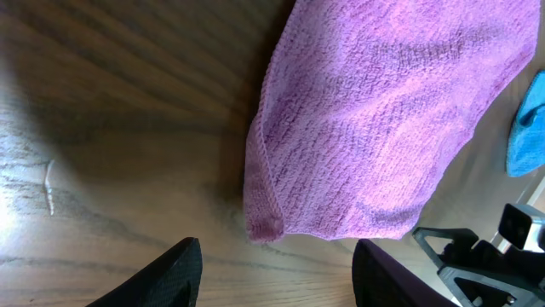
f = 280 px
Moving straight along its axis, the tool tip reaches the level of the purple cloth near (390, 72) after 11 centimeters.
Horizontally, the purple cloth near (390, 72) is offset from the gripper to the right.
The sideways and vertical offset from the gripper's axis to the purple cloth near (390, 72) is 7 centimeters to the right and 4 centimeters up.
